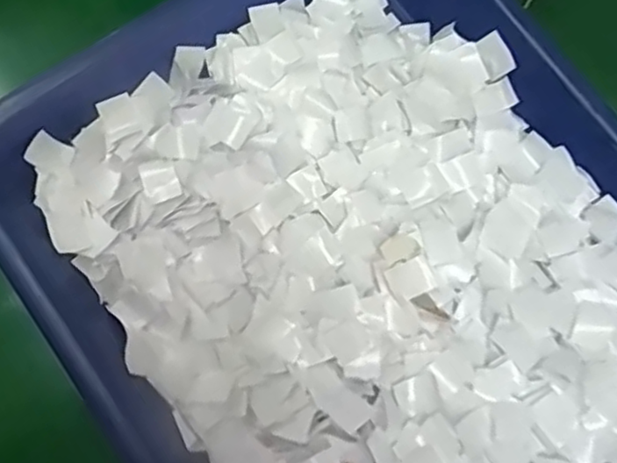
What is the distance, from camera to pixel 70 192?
279 millimetres

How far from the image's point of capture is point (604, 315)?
0.31 meters

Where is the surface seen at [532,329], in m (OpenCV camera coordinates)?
(0.095, 0.041, 0.303)

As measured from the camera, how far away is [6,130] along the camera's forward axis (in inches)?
10.52

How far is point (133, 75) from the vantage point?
289 mm

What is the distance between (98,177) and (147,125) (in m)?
0.03

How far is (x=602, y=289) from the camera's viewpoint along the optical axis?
31.4 centimetres

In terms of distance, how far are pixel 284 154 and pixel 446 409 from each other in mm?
126

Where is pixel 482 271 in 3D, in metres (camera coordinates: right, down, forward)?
(0.076, 0.017, 0.305)

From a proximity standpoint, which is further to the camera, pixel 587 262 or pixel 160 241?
pixel 587 262

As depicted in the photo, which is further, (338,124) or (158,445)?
(338,124)

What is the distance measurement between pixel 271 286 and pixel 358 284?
38 millimetres

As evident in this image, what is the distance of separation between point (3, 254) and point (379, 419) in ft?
0.54

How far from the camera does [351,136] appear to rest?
302 millimetres

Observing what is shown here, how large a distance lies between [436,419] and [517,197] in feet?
0.34

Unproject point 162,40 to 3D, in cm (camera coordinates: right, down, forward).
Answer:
(-6.5, -8.6, 28.9)

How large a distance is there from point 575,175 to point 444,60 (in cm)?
7.9

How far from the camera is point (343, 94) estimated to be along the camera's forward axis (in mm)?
304

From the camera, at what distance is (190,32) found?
29.3cm

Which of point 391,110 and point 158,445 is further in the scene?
point 391,110

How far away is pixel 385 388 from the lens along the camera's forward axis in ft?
0.95
